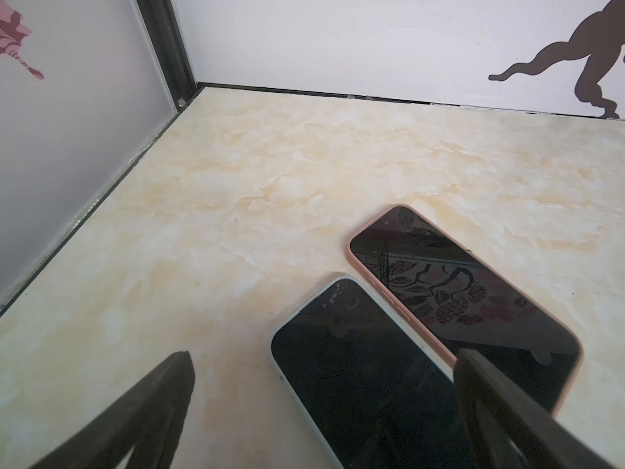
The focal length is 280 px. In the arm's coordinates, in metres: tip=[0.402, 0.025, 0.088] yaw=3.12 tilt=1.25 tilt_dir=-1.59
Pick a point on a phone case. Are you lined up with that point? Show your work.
Phone case: at (404, 312)
Spot straight below the gripper: (320, 414)
Offset right in the image ≈ 0.055 m
Offset up in the image ≈ 0.052 m
Image right, in the arm's axes = (cos(yaw), sin(yaw)) = (cos(3.12), sin(3.12)) = (-1.000, 0.022)
Image up, in the arm's axes = (-sin(yaw), cos(yaw)) = (-0.022, -1.000)
Move = offset right · image right + offset up · image up = 0.055 · (-1.000, 0.022) + 0.052 · (-0.022, -1.000) = (-0.056, -0.051) m
New position = tip + move = (0.402, 0.025) + (-0.056, -0.051) = (0.346, -0.026) m
Distance to move = √((-0.056)² + (-0.051)²) = 0.076 m
Lined up (within 0.02 m)? 0.076 ≥ 0.02, so no
